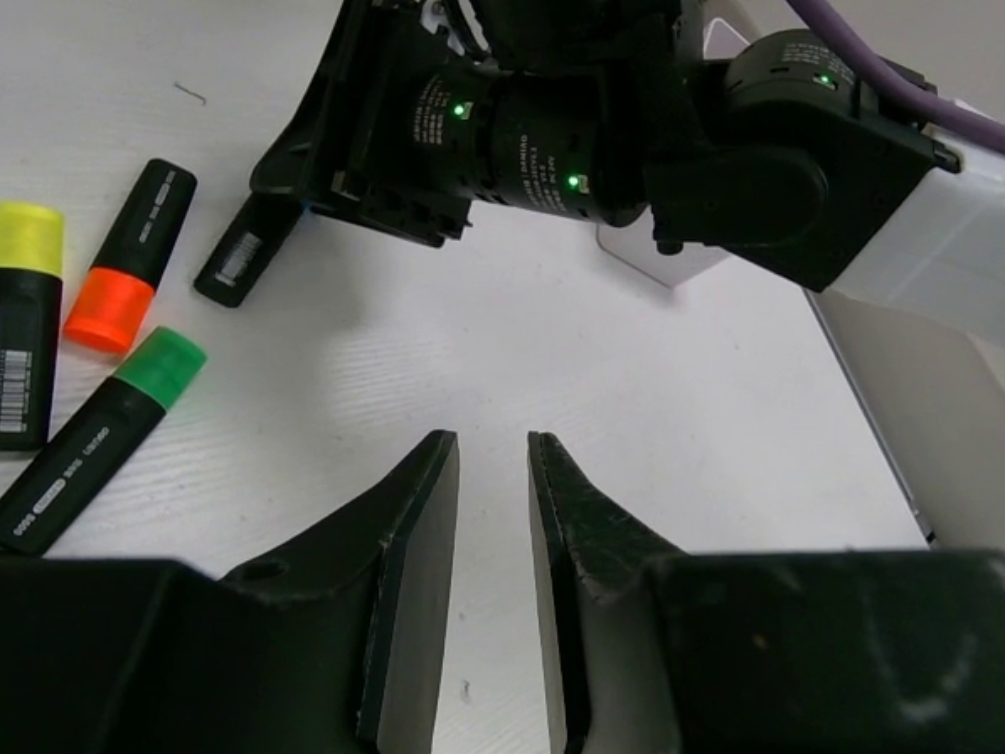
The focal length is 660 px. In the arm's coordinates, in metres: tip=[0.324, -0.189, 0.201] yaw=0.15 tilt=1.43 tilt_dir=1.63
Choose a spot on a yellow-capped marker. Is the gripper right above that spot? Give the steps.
Yellow-capped marker: pixel (15, 345)
Going straight down, the gripper lands at: (254, 587)
Gap right in the picture ≈ -0.112 m
Gap up in the picture ≈ 0.075 m
Picture right, in the arm's axes = (cos(yaw), sin(yaw)) = (cos(0.15), sin(0.15)) = (0.989, 0.149)
Picture up, in the arm's axes = (-sin(yaw), cos(yaw)) = (-0.149, 0.989)
Move = gap right × picture right + gap up × picture up = -0.112 × (0.989, 0.149) + 0.075 × (-0.149, 0.989) = (-0.122, 0.057) m
Target = tip + move = (0.324, -0.189) + (-0.122, 0.057) = (0.202, -0.132) m
Length of the move = √((-0.122)² + 0.057²) = 0.135 m
Lined up (within 0.02 m)? 0.135 ≥ 0.02, so no
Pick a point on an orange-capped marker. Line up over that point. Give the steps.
Orange-capped marker: pixel (128, 268)
Going straight down, the gripper lands at: (254, 587)
Gap right in the picture ≈ -0.085 m
Gap up in the picture ≈ 0.123 m
Picture right, in the arm's axes = (cos(yaw), sin(yaw)) = (cos(0.15), sin(0.15)) = (0.989, 0.149)
Picture up, in the arm's axes = (-sin(yaw), cos(yaw)) = (-0.149, 0.989)
Move = gap right × picture right + gap up × picture up = -0.085 × (0.989, 0.149) + 0.123 × (-0.149, 0.989) = (-0.102, 0.109) m
Target = tip + move = (0.324, -0.189) + (-0.102, 0.109) = (0.222, -0.080) m
Length of the move = √((-0.102)² + 0.109²) = 0.149 m
Lined up already (within 0.02 m)? 0.149 ≥ 0.02, so no
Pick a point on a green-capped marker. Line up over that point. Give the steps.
Green-capped marker: pixel (135, 396)
Going straight down, the gripper lands at: (254, 587)
Gap right in the picture ≈ -0.067 m
Gap up in the picture ≈ 0.066 m
Picture right, in the arm's axes = (cos(yaw), sin(yaw)) = (cos(0.15), sin(0.15)) = (0.989, 0.149)
Picture up, in the arm's axes = (-sin(yaw), cos(yaw)) = (-0.149, 0.989)
Move = gap right × picture right + gap up × picture up = -0.067 × (0.989, 0.149) + 0.066 × (-0.149, 0.989) = (-0.076, 0.055) m
Target = tip + move = (0.324, -0.189) + (-0.076, 0.055) = (0.248, -0.134) m
Length of the move = √((-0.076)² + 0.055²) = 0.094 m
Lined up already (within 0.02 m)? 0.094 ≥ 0.02, so no
